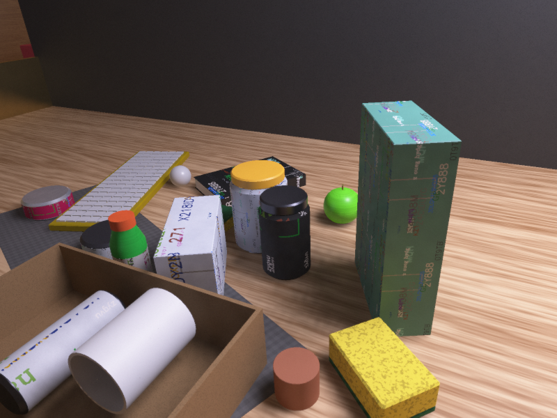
- What is the true 3D distance from the keyboard near (121, 190) to the box near (193, 244) in m?
- 0.40 metres
- how far is it the ball near (179, 175) to the spot at pixel (198, 417)
Use m.
- 0.56 metres
- ok so the spot at pixel (217, 375) and the keyboard near (121, 190), which one is further away from the camera in this shot
- The keyboard near (121, 190)
- Give me the range from the camera to the box near (193, 244). Use m.
- 0.48 metres
